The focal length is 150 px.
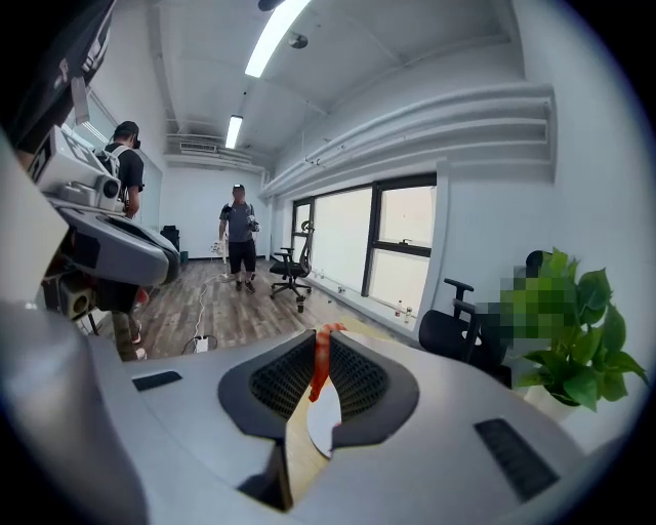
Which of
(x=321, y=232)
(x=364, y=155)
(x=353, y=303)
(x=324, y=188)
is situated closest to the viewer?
(x=364, y=155)

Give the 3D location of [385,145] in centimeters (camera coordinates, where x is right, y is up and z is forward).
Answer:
(64.9, 124.3, 140.5)

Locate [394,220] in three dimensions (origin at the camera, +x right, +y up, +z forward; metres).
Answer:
(0.904, 0.504, 1.939)

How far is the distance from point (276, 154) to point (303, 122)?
65.12 inches

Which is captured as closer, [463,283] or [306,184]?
[463,283]

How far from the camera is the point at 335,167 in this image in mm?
2283

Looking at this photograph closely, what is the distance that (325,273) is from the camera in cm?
314.7

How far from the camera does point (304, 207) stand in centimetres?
365.6

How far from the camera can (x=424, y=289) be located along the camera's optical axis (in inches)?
53.86

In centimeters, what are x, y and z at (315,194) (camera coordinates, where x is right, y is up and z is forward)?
(-24.5, 137.7, 315.2)

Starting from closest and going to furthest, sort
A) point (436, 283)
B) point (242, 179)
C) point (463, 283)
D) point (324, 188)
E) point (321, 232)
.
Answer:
point (463, 283), point (436, 283), point (324, 188), point (321, 232), point (242, 179)

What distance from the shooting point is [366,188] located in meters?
2.203

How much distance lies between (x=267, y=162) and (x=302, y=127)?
173.7cm

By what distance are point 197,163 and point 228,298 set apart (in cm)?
383.4

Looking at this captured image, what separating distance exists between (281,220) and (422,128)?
12.111 feet

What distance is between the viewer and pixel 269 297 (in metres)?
2.211

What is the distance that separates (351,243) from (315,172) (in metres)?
1.379

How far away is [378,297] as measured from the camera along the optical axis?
2.197 meters

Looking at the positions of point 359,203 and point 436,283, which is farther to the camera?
point 359,203

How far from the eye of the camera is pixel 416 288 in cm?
172.5

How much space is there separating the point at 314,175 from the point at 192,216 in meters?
3.426

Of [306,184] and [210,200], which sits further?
[210,200]

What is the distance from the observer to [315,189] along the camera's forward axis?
279.3 centimetres
